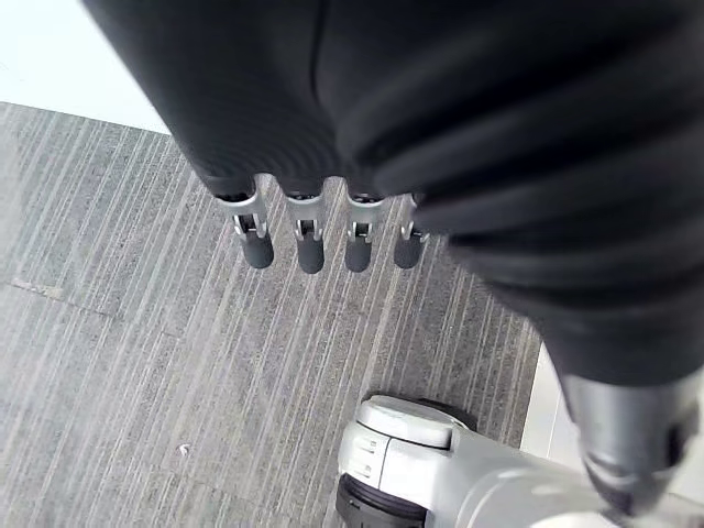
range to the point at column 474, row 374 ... 556 millimetres
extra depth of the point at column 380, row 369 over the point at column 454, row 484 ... 366 millimetres
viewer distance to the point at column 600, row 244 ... 61 millimetres
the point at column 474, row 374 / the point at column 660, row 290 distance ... 530 millimetres
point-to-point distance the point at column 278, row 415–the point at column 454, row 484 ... 434 millimetres
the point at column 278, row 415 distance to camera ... 572 millimetres
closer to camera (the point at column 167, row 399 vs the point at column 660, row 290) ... The point at column 660, row 290
